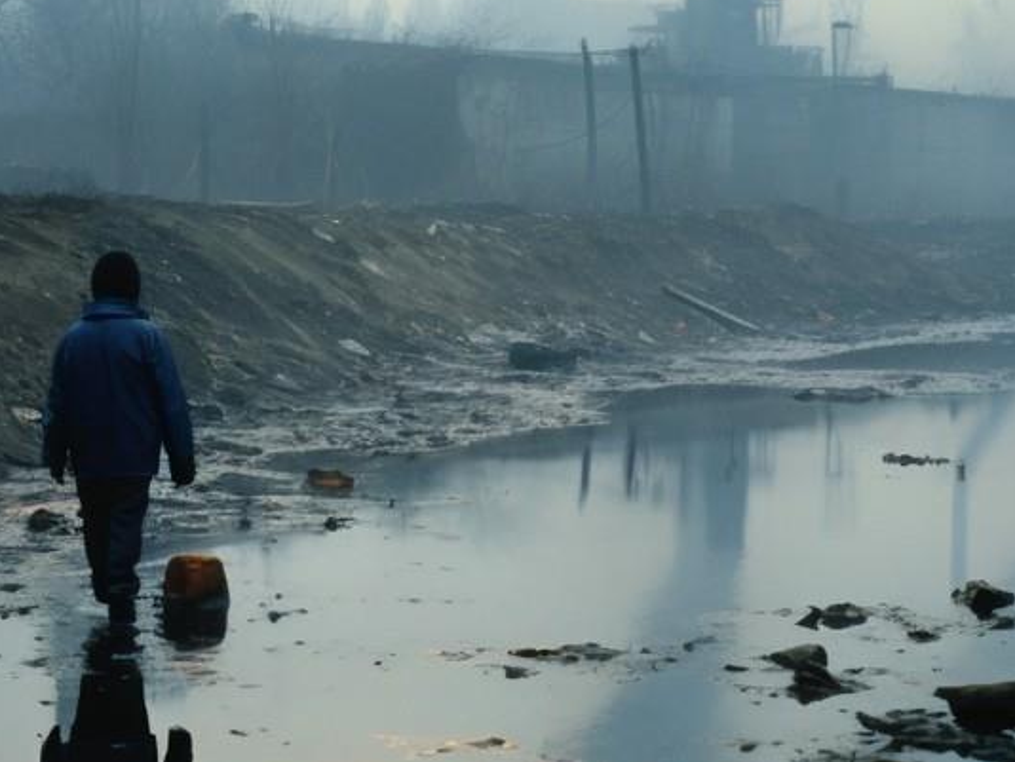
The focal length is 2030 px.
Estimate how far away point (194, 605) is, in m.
8.789
